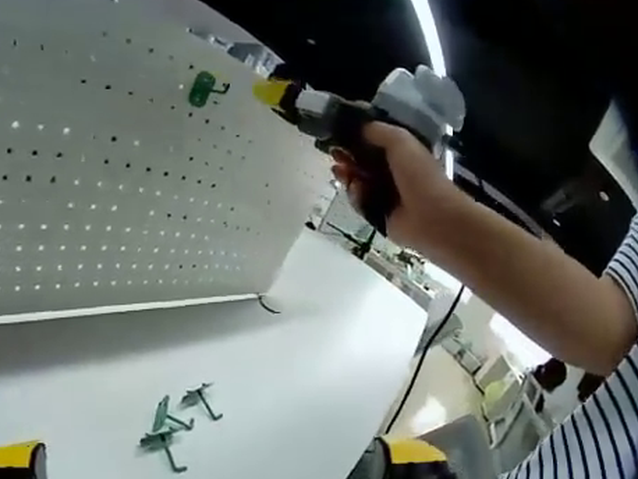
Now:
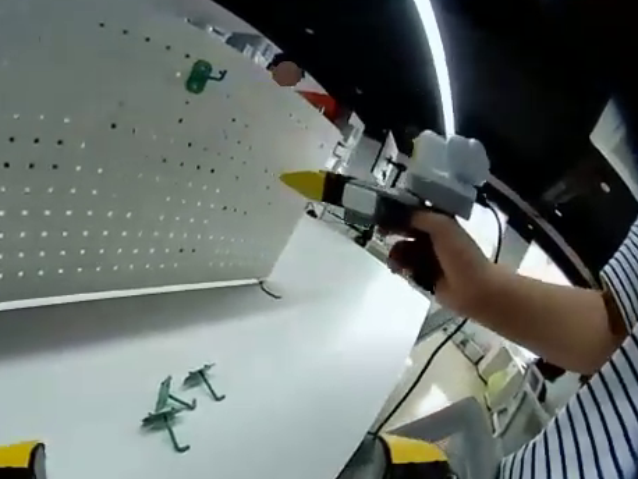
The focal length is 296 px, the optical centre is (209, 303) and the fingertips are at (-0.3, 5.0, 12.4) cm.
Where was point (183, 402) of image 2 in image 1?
[181, 422]
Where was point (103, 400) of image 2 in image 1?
[101, 418]
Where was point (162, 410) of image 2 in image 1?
[159, 430]
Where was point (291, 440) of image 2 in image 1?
[290, 459]
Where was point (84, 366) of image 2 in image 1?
[81, 383]
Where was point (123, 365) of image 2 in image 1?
[121, 383]
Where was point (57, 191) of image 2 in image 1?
[55, 205]
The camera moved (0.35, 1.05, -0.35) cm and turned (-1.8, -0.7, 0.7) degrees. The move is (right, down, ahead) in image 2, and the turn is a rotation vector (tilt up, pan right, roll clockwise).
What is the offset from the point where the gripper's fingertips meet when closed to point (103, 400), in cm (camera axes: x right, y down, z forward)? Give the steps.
Match in image 1: (101, 418)
Lens distortion: too large to triangulate
Depth by eye ≈ 27.1 cm
Right of the camera ≈ -10.6 cm
Down from the camera ≈ 9.6 cm
Offset = (right, down, depth) − fingertips = (-10.6, 9.6, 27.1) − (-0.3, 5.0, 12.4) = (-10.3, 4.6, 14.7) cm
Is that point where the fingertips would close? no
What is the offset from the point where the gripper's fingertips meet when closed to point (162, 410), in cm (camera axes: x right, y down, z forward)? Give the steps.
Match in image 1: (159, 430)
Lens distortion: small
Corrected for the turn = (159, 430) rotated by (1.8, 0.7, -0.7) degrees = (165, 419)
Parallax in y = 419 − 410 = 9 px, too small to triangulate
Depth by eye ≈ 27.2 cm
Right of the camera ≈ -4.6 cm
Down from the camera ≈ 10.3 cm
Offset = (right, down, depth) − fingertips = (-4.6, 10.3, 27.2) − (-0.3, 5.0, 12.4) = (-4.3, 5.3, 14.8) cm
Is that point where the fingertips would close? no
